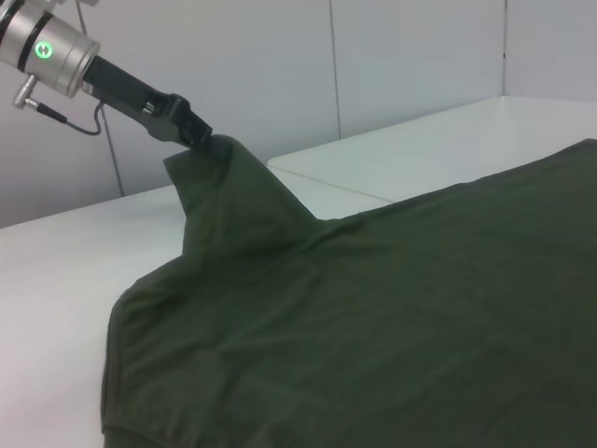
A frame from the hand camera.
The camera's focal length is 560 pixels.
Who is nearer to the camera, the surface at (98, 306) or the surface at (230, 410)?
The surface at (230, 410).
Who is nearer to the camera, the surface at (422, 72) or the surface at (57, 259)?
The surface at (57, 259).
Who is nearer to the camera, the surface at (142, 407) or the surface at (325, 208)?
The surface at (142, 407).
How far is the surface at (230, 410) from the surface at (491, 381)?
About 0.154 m.
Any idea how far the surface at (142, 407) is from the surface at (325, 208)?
About 0.360 m.
